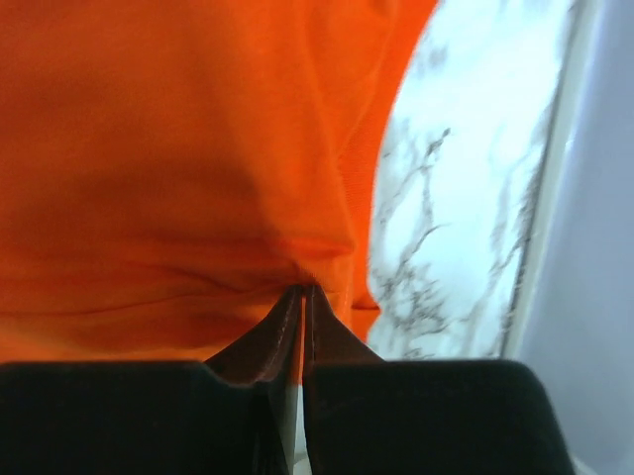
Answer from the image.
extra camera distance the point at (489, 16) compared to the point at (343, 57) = 0.025 m
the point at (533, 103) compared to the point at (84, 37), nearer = the point at (84, 37)
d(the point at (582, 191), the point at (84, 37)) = 0.289 m
